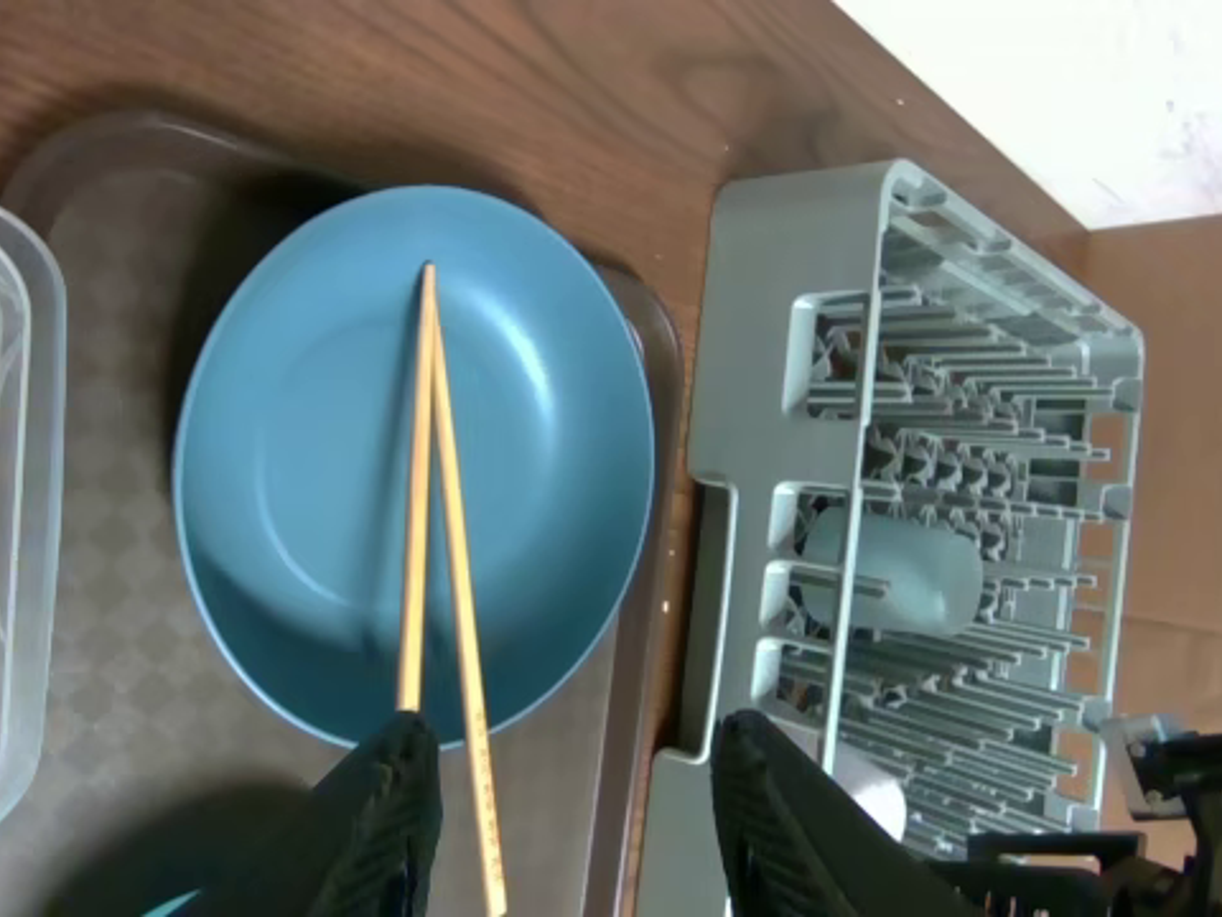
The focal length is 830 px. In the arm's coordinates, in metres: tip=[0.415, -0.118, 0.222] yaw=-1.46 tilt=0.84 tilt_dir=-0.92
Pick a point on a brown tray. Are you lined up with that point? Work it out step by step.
Brown tray: pixel (159, 199)
Where the gripper would land if lowered straight down: (70, 532)
Error right in the picture ≈ 0.028 m
Error up in the picture ≈ 0.107 m
Picture right, in the arm's axes = (cos(yaw), sin(yaw)) = (cos(-1.46), sin(-1.46)) = (0.111, -0.994)
Picture up, in the arm's axes = (-sin(yaw), cos(yaw)) = (0.994, 0.111)
Move = error right × picture right + error up × picture up = 0.028 × (0.111, -0.994) + 0.107 × (0.994, 0.111) = (0.109, -0.016) m
Goal = tip + move = (0.415, -0.118) + (0.109, -0.016) = (0.524, -0.134) m
Length of the move = √(0.109² + (-0.016)²) = 0.110 m
Lined up (within 0.02 m)? 0.110 ≥ 0.02, so no
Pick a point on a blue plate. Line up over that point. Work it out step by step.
Blue plate: pixel (294, 429)
Where the gripper would land if lowered straight down: (70, 532)
Error right in the picture ≈ 0.073 m
Error up in the picture ≈ 0.032 m
Picture right, in the arm's axes = (cos(yaw), sin(yaw)) = (cos(-1.46), sin(-1.46)) = (0.111, -0.994)
Picture up, in the arm's axes = (-sin(yaw), cos(yaw)) = (0.994, 0.111)
Move = error right × picture right + error up × picture up = 0.073 × (0.111, -0.994) + 0.032 × (0.994, 0.111) = (0.040, -0.069) m
Goal = tip + move = (0.415, -0.118) + (0.040, -0.069) = (0.455, -0.187) m
Length of the move = √(0.040² + (-0.069)²) = 0.080 m
Lined up to begin with (within 0.02 m)? 0.080 ≥ 0.02, so no
